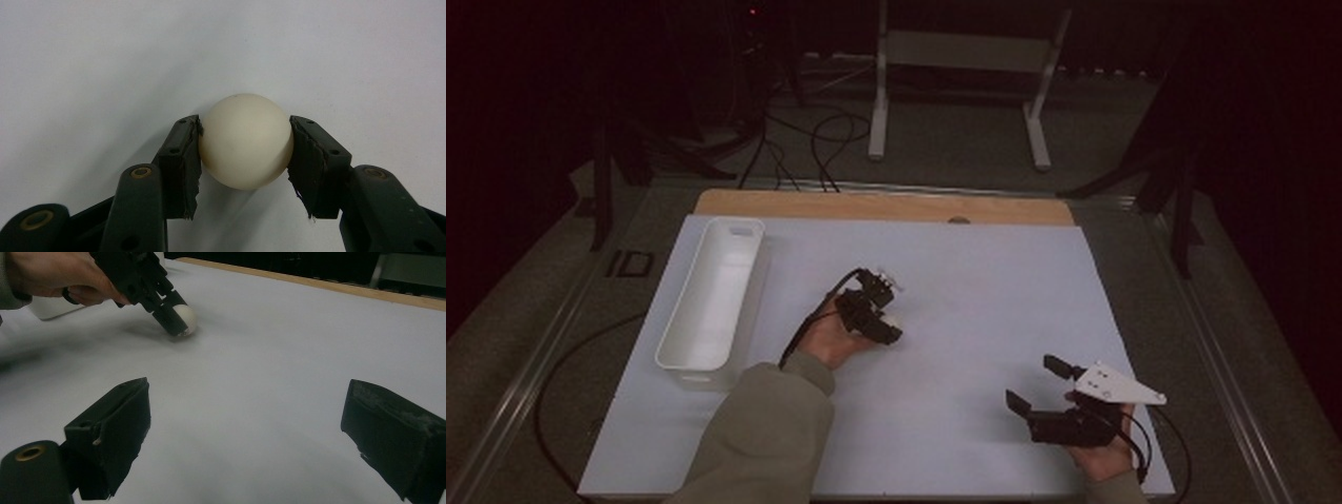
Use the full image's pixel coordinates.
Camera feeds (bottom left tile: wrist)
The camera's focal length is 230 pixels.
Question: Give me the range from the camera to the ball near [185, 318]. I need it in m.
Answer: Maybe 0.289 metres.

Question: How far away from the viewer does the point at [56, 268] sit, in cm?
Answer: Estimated at 24.6 centimetres.

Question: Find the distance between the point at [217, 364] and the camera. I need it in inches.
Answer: Approximately 10.4 inches.

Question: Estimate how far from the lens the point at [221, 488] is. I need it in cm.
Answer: Its depth is about 15.9 centimetres.

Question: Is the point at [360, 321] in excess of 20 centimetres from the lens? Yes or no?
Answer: Yes.

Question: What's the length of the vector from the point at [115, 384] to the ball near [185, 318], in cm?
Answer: Approximately 11.5 centimetres.

